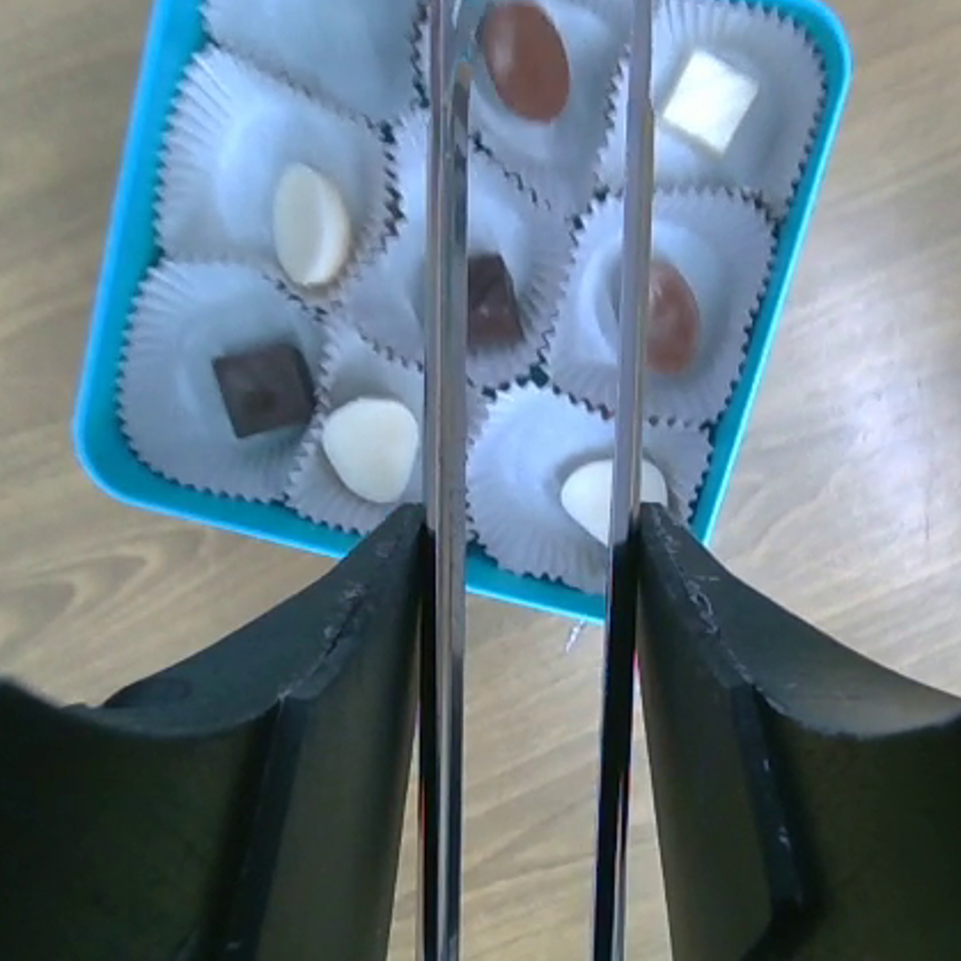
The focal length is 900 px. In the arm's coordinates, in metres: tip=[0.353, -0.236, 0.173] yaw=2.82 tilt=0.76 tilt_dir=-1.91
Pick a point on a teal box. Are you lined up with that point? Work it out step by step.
Teal box: pixel (127, 237)
Spot straight below the gripper: (528, 419)
Gap right in the image ≈ -0.114 m
Gap up in the image ≈ 0.056 m
Image right, in the arm's axes = (cos(yaw), sin(yaw)) = (cos(2.82), sin(2.82)) = (-0.949, 0.316)
Image up, in the arm's axes = (-sin(yaw), cos(yaw)) = (-0.316, -0.949)
Move = gap right × image right + gap up × image up = -0.114 × (-0.949, 0.316) + 0.056 × (-0.316, -0.949) = (0.090, -0.089) m
Goal = tip + move = (0.353, -0.236) + (0.090, -0.089) = (0.443, -0.325) m
Length of the move = √(0.090² + (-0.089)²) = 0.127 m
Lined up (within 0.02 m)? 0.127 ≥ 0.02, so no
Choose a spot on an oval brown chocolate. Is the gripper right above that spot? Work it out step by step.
Oval brown chocolate: pixel (673, 324)
Spot straight below the gripper: (528, 419)
Gap right in the image ≈ 0.047 m
Gap up in the image ≈ 0.030 m
Image right, in the arm's axes = (cos(yaw), sin(yaw)) = (cos(2.82), sin(2.82)) = (-0.949, 0.316)
Image up, in the arm's axes = (-sin(yaw), cos(yaw)) = (-0.316, -0.949)
Move = gap right × image right + gap up × image up = 0.047 × (-0.949, 0.316) + 0.030 × (-0.316, -0.949) = (-0.054, -0.014) m
Goal = tip + move = (0.353, -0.236) + (-0.054, -0.014) = (0.299, -0.250) m
Length of the move = √((-0.054)² + (-0.014)²) = 0.056 m
Lined up (within 0.02 m)? 0.056 ≥ 0.02, so no
